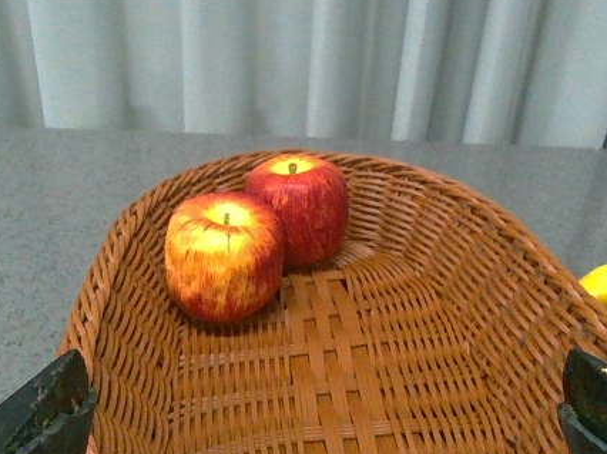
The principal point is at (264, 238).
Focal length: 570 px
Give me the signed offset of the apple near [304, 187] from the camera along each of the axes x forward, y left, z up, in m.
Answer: (0.345, -0.023, 0.031)
